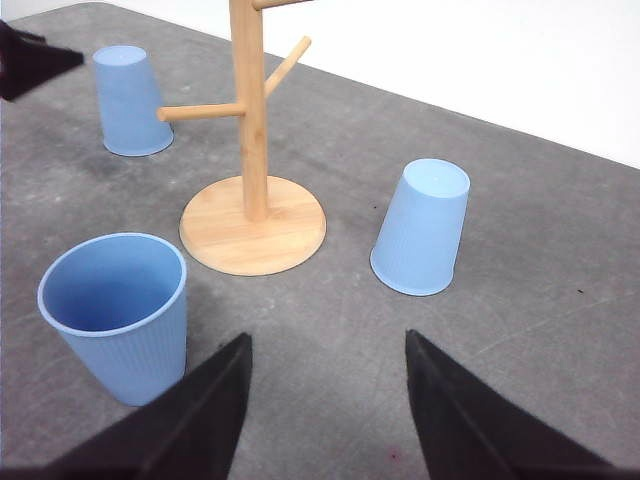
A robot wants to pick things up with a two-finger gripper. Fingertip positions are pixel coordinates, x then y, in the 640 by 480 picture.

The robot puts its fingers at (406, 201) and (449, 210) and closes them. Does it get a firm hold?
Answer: No

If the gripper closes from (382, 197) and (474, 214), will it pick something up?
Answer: Yes

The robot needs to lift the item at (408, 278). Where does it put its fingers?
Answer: [[381, 197], [475, 222]]

